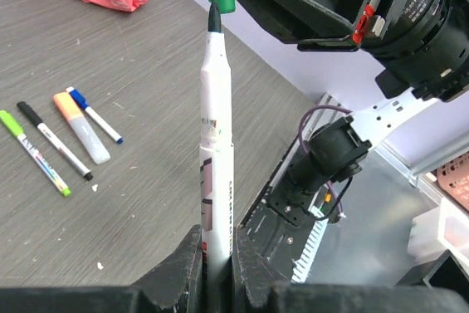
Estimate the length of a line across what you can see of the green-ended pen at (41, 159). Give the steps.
True span ≈ 14.4 cm
Edges: (0, 110), (70, 194)
Span in the image = √((70 - 0)² + (194 - 110)²) = 109 px
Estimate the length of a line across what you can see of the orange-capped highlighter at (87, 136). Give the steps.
True span ≈ 11.7 cm
Edges: (59, 93), (104, 161)
Span in the image = √((104 - 59)² + (161 - 93)²) = 82 px
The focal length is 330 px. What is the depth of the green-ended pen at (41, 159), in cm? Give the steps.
Depth = focal length × true span / span in the image = 330 × 14.4 / 109 = 43.6 cm
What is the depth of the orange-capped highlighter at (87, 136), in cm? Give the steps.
Depth = focal length × true span / span in the image = 330 × 11.7 / 82 = 47.1 cm
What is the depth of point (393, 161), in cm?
78.2
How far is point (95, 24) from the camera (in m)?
0.566
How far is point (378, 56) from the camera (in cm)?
23.4
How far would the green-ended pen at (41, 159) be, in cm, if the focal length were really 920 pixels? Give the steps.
Depth = focal length × true span / span in the image = 920 × 14.4 / 109 = 121.5 cm
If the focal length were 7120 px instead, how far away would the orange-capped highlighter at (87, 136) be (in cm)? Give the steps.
Depth = focal length × true span / span in the image = 7120 × 11.7 / 82 = 1015.9 cm
